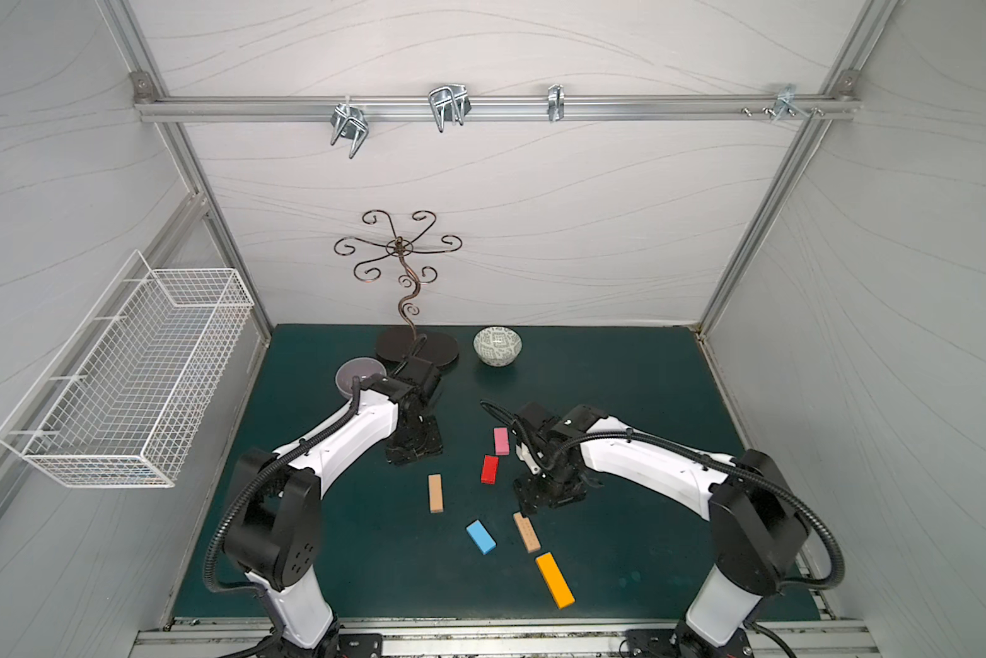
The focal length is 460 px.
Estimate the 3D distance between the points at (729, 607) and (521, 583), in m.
0.359
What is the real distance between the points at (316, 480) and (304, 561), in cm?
9.3
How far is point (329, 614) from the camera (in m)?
0.653
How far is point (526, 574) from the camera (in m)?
0.840
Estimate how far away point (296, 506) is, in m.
0.464
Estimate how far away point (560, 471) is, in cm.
66.5
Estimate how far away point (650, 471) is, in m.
0.543
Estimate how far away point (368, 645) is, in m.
0.758
